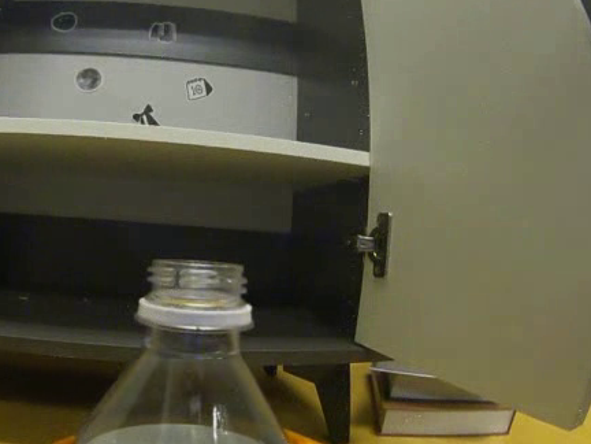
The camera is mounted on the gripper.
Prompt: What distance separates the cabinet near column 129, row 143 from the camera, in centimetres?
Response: 34.3 centimetres.

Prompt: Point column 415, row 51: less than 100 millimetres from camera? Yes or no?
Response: No.

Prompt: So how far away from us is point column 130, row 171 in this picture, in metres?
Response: 0.506 metres.

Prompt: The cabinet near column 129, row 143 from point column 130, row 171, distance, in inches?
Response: 6.8 inches.

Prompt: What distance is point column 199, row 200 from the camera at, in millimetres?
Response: 595 millimetres.

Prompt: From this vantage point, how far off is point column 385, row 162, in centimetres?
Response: 39.8 centimetres.

